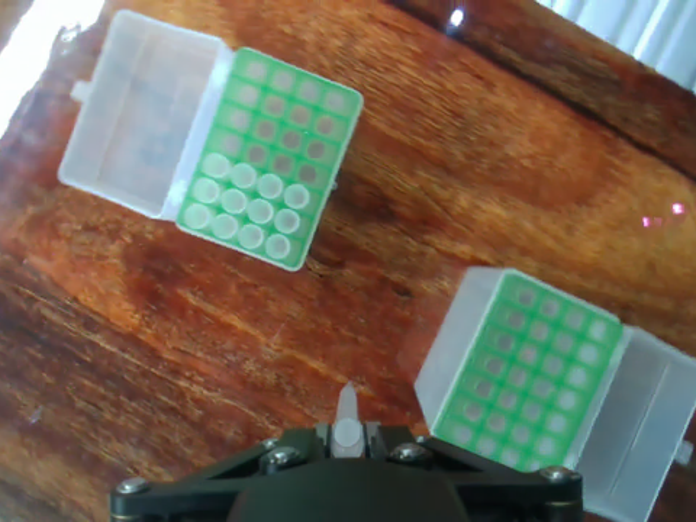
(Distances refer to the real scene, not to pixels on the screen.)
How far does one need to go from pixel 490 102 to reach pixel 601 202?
0.318ft

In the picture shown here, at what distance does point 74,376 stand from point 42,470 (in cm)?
6.4

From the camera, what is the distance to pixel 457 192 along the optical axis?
42.1cm

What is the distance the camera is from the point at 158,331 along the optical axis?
1.385 ft

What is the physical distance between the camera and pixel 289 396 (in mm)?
427

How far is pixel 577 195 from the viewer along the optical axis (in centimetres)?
42.3

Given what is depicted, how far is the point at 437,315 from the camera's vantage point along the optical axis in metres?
0.426

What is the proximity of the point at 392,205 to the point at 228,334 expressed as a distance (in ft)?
0.440

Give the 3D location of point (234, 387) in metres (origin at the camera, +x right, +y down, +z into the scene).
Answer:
(-0.074, 0.082, 0.425)

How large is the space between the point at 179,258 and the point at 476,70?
225 millimetres

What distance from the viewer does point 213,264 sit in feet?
1.379

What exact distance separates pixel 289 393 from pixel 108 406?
0.116 m

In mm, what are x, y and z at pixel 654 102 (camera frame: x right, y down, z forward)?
(198, -102, 421)

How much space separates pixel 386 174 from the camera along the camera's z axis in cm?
41.9

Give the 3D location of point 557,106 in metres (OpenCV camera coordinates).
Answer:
(0.135, -0.099, 0.420)

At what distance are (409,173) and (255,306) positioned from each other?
13.1 centimetres

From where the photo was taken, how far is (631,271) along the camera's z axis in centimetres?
42.6

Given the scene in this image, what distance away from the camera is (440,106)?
0.418 meters
